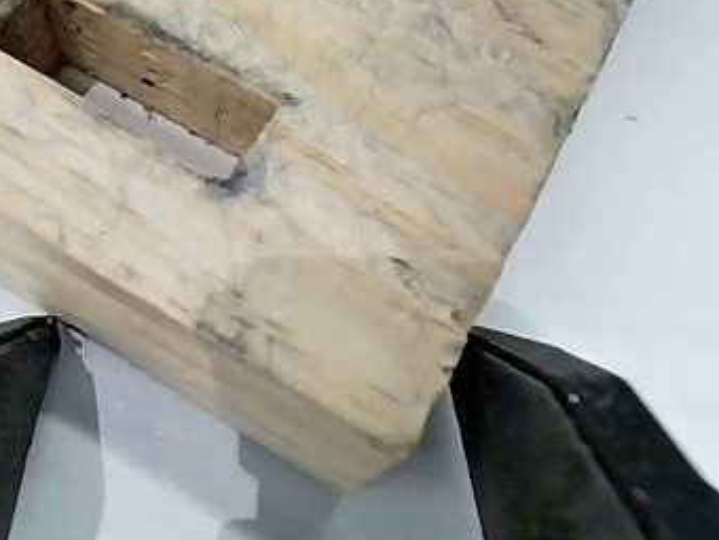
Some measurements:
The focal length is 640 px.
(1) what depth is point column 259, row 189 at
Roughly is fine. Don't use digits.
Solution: three inches
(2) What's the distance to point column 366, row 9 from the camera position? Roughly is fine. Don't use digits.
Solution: three inches
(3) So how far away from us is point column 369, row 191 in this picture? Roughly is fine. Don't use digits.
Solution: three inches
